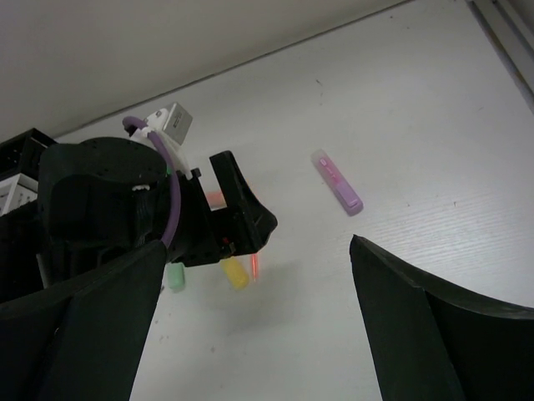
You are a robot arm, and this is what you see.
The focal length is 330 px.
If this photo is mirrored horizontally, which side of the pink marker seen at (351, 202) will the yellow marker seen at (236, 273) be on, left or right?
right
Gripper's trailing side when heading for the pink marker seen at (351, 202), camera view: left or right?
left
